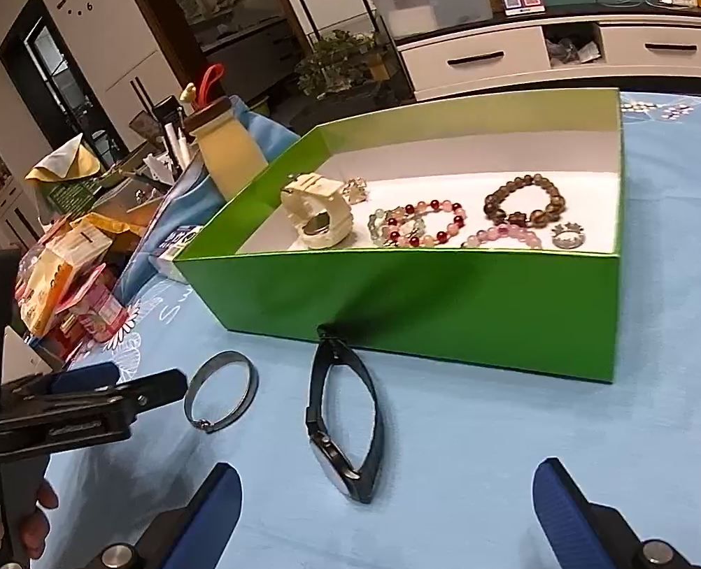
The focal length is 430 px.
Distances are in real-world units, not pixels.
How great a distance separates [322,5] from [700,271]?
87.44 inches

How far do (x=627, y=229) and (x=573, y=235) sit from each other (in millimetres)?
39

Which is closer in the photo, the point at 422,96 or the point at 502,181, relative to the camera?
the point at 502,181

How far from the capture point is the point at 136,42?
2.233 metres

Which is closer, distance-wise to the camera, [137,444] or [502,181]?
[137,444]

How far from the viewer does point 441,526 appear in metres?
0.153

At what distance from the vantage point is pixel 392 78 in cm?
188.9

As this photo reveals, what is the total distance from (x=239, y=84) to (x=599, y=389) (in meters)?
3.476

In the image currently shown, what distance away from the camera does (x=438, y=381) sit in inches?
8.35

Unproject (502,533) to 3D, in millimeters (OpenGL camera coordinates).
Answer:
(59, -96, -140)

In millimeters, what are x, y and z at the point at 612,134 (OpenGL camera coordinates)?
(190, 121, -266)

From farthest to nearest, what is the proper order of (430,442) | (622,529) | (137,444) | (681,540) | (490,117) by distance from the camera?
1. (490,117)
2. (137,444)
3. (430,442)
4. (681,540)
5. (622,529)

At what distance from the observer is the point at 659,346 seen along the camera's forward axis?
170 millimetres

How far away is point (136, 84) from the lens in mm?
2461

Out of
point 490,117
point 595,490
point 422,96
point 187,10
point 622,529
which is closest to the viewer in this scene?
point 622,529

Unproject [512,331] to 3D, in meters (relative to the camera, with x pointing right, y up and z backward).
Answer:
(0.070, -0.019, -0.178)

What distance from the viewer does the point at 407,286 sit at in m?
0.192

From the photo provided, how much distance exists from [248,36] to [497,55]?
8.101 ft

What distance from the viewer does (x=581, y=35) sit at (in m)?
1.409

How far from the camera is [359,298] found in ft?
0.709

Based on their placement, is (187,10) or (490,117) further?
(187,10)

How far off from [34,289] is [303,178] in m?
0.363

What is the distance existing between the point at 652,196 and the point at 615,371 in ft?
0.559
